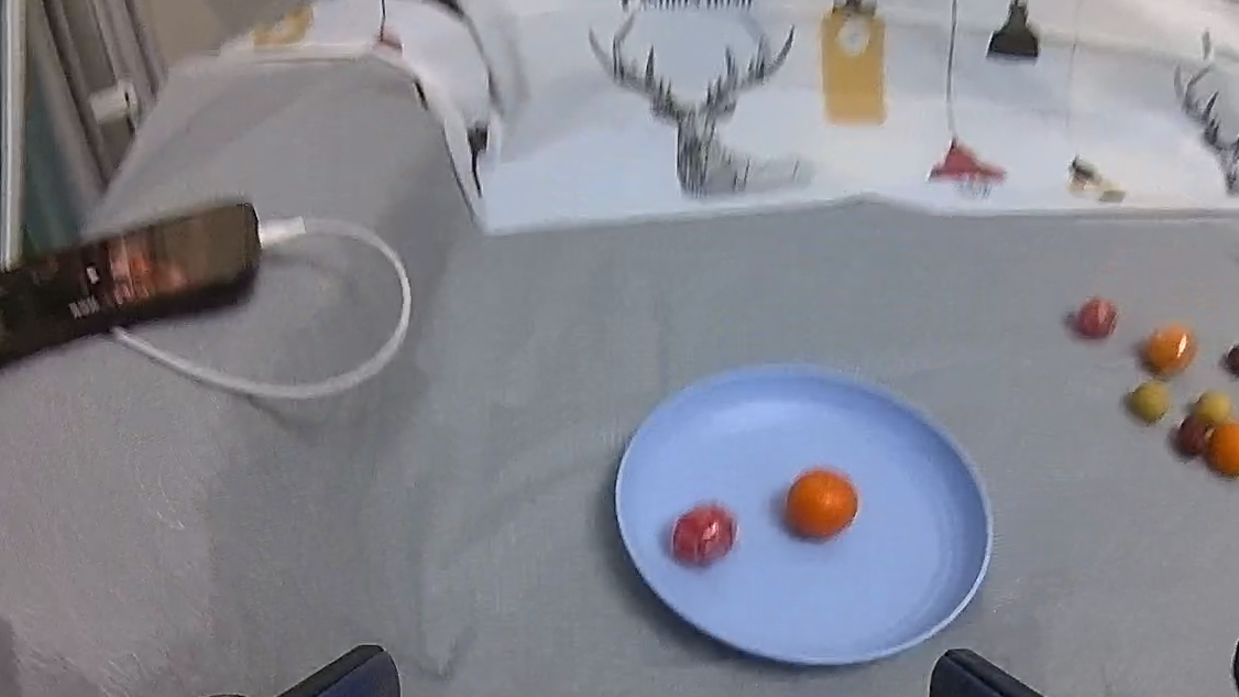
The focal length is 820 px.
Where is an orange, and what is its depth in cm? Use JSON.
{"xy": [819, 504], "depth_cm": 41.4}
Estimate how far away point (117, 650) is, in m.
0.217
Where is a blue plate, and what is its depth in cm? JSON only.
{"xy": [862, 595], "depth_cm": 40.1}
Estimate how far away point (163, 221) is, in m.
0.330
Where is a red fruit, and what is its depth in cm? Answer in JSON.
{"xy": [703, 535], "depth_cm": 40.2}
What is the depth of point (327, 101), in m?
0.447
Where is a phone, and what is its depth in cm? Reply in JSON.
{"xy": [189, 261], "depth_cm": 31.0}
